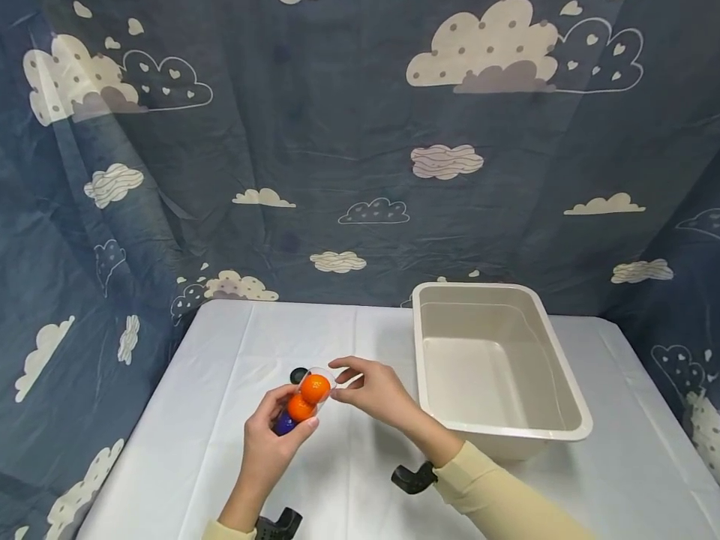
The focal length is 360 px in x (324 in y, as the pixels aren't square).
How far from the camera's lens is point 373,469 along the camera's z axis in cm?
62.6

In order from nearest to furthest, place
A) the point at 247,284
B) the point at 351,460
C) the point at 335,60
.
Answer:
the point at 335,60
the point at 351,460
the point at 247,284

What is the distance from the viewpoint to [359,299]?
0.904 m

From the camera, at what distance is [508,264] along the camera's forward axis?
0.784 meters

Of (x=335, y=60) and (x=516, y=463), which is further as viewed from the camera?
(x=516, y=463)

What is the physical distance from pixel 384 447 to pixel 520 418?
249 mm

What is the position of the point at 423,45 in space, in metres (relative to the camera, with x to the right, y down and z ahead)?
(0.085, -0.343, 0.512)

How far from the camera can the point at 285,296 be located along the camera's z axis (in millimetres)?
909

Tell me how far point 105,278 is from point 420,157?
1.935ft

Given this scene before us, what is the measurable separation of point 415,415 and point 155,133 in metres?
0.636

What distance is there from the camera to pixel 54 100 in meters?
0.476

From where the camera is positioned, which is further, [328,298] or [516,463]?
[328,298]

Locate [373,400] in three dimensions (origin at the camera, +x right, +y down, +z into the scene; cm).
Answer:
(1.7, 19.9, 50.5)

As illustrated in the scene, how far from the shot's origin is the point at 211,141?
621 mm

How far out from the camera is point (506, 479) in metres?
0.448

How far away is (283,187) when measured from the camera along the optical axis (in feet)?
2.246

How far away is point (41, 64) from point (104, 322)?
0.421 meters

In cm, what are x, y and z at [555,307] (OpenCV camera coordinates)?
(43.2, 9.3, 86.5)

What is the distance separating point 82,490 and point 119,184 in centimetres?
55.9

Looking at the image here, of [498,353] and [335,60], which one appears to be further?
[498,353]

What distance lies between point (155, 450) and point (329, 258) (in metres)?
0.526

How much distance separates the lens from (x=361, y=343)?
0.831 m

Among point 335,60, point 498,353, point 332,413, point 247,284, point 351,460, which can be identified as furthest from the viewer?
point 247,284
